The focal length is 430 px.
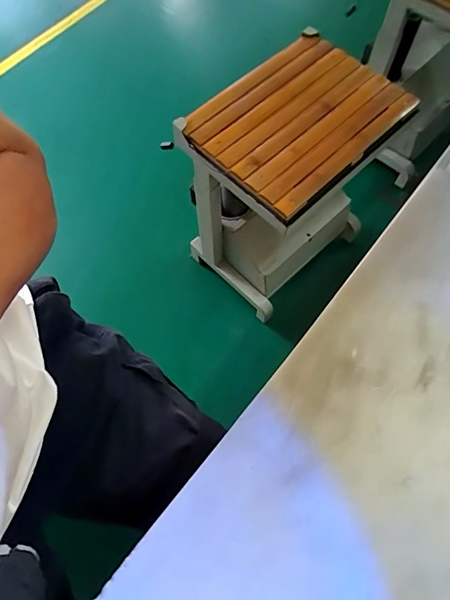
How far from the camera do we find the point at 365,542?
28.6 cm

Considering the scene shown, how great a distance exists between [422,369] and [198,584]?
0.727ft

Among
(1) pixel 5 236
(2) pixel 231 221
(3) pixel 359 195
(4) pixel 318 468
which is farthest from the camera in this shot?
(3) pixel 359 195

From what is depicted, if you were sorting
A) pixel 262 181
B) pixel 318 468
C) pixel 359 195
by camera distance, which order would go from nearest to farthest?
pixel 318 468 < pixel 262 181 < pixel 359 195

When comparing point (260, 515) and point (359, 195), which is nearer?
point (260, 515)

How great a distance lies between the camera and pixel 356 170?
77.9cm

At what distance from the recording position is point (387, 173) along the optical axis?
1255mm

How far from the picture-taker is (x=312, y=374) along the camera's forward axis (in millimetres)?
332

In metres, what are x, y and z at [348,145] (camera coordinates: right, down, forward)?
(0.223, -0.279, 0.774)

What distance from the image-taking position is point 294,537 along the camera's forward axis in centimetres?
28.9

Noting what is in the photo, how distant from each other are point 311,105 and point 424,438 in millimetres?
675

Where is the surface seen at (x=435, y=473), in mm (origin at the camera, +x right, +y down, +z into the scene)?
(149, 122, 303)

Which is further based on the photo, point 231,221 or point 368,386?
point 231,221

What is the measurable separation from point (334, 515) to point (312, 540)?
22mm

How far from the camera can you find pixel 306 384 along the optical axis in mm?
329

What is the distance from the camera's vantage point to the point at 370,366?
13.08 inches

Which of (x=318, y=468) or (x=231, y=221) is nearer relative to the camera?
(x=318, y=468)

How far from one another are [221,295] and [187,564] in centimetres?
93.0

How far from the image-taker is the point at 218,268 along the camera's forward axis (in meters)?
1.134

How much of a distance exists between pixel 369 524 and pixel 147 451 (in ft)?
0.817

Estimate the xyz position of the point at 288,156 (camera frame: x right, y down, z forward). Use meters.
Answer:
(0.114, -0.258, 0.772)

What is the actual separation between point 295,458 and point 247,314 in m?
0.854

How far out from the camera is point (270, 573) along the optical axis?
28.3 centimetres
